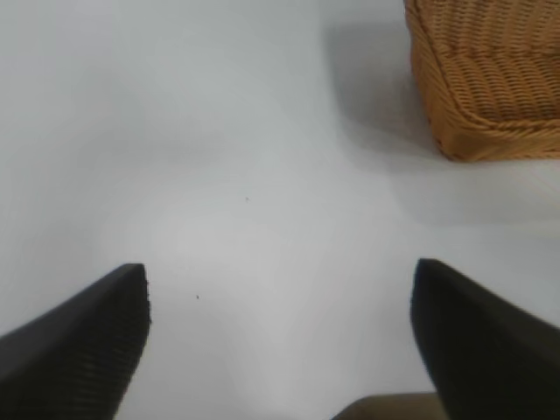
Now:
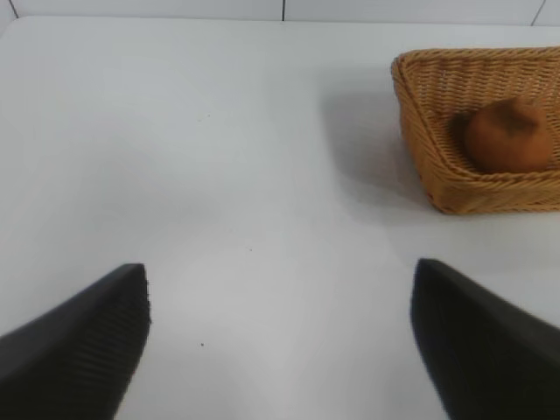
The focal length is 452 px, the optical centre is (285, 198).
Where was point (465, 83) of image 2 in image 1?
[485, 13]
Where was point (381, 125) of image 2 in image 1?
[389, 60]
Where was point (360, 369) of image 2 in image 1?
[358, 323]
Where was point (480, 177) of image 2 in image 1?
[497, 125]
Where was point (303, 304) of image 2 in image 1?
[302, 257]
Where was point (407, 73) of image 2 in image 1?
[421, 1]
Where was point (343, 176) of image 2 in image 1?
[347, 118]
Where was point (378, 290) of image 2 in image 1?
[380, 242]
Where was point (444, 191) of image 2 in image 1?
[456, 138]
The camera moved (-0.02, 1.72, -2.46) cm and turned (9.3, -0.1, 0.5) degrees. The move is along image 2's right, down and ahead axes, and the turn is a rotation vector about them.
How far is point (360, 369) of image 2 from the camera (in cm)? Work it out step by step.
Match in image 1: (358, 323)
Lens distortion: small
With the camera's turn undone = (358, 323) rotated by (-9.3, 0.1, -0.5) degrees = (365, 406)
Disparity in y = 406 - 369 = 37 px
Pixels from centre = 406 - 198 = 208 px
Depth = (focal length * move down - pixels from centre * move ahead) / disparity = (452 * 1.72 - 208 * (-2.46)) / 37 = (777.44 - (-511.68)) / 37 = 1289.12 / 37 = 34.8 cm
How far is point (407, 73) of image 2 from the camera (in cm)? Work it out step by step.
Match in image 1: (421, 1)
Lens distortion: small
With the camera's turn undone = (421, 1) rotated by (-9.3, 0.1, -0.5) degrees = (413, 82)
Disparity in y = 82 - 73 = 9 px, too small to triangulate
Depth by eye: about 48.3 cm
